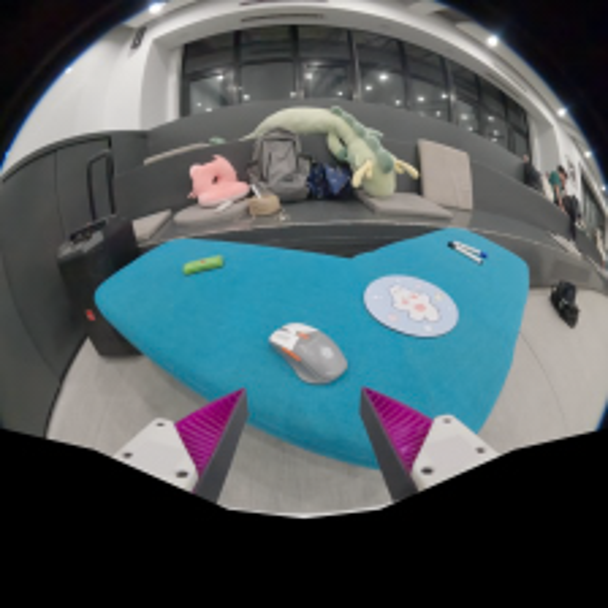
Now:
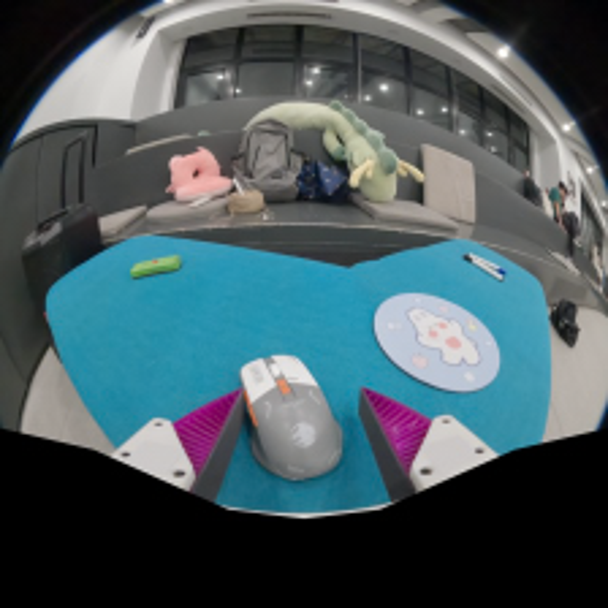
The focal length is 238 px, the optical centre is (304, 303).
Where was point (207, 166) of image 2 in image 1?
[225, 173]
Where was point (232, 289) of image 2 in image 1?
[267, 278]
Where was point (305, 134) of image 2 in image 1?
[310, 138]
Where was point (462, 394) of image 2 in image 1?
[420, 338]
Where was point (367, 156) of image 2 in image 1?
[367, 157]
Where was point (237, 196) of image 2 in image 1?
[256, 200]
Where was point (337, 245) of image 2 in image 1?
[344, 239]
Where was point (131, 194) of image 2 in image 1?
[154, 200]
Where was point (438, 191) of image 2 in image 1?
[435, 182]
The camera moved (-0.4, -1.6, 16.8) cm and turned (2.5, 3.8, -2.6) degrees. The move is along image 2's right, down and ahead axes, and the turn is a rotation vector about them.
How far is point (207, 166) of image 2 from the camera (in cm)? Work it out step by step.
Same point in image 1: (225, 173)
Lens distortion: too large to triangulate
Depth by eye ≈ 99.3 cm
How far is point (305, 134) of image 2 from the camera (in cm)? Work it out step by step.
Same point in image 1: (310, 138)
Lens distortion: too large to triangulate
Depth by eye ≈ 101.7 cm
